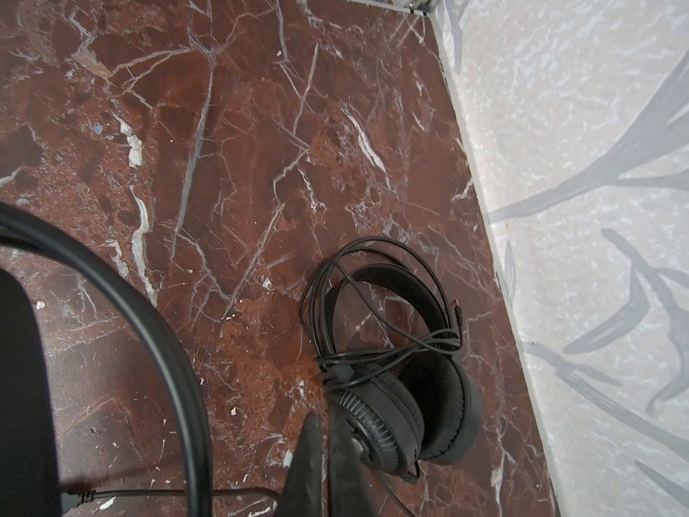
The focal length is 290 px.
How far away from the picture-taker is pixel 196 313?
0.920 feet

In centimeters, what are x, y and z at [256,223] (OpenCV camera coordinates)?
(-10.2, -3.7, 32.3)

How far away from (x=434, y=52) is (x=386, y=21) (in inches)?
3.76

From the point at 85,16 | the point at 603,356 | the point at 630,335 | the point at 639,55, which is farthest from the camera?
the point at 603,356

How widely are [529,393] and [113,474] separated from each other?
0.546 metres

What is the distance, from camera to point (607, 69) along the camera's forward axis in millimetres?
373

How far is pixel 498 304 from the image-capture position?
470mm

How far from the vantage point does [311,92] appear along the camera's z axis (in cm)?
38.6

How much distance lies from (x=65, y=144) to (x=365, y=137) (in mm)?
337

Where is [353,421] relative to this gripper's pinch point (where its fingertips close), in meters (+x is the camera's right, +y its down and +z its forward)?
(0.016, 0.082, 0.162)

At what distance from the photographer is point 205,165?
30.9 centimetres

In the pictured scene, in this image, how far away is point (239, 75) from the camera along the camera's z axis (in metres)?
0.345

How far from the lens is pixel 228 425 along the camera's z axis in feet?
0.907

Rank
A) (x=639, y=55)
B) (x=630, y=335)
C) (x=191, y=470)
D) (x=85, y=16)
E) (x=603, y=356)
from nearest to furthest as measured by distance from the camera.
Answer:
(x=191, y=470) < (x=85, y=16) < (x=639, y=55) < (x=630, y=335) < (x=603, y=356)

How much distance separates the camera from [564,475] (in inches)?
18.42

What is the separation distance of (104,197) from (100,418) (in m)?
0.187

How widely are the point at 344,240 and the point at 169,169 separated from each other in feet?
0.687

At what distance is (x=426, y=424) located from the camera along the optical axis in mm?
285

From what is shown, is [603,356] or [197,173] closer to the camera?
[197,173]

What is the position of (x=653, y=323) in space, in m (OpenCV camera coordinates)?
(0.359, 0.071, 0.372)

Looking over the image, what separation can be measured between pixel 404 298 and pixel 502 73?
36.6cm

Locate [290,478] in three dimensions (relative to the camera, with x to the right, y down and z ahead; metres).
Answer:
(-0.013, 0.047, 0.066)

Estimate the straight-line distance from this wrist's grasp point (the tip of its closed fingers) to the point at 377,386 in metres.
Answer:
0.176

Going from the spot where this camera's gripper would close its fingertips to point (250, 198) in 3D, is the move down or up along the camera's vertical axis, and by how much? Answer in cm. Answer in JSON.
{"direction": "up", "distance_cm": 11.5}

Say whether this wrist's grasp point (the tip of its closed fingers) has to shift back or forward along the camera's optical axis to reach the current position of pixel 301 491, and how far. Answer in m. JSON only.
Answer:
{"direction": "back", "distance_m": 0.031}

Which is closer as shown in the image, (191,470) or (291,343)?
(191,470)
